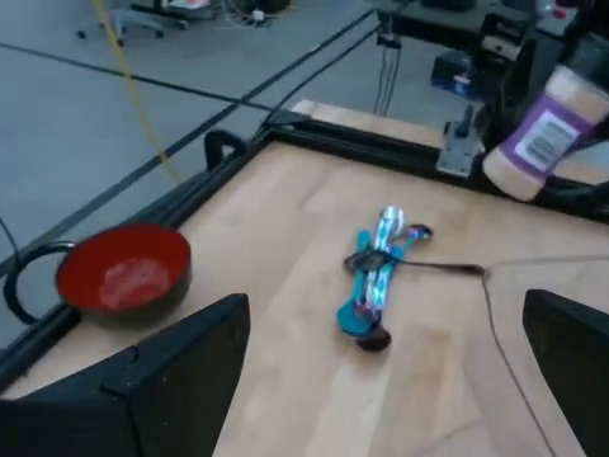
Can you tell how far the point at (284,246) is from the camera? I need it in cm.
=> Looks like 51 cm.
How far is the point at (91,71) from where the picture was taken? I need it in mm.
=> Looks like 3073 mm.
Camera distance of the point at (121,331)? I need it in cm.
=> Close to 41 cm.
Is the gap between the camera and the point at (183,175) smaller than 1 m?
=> nope
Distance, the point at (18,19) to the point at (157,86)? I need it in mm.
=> Straight line: 1922 mm.
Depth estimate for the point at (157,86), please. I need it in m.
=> It's about 2.91 m away.
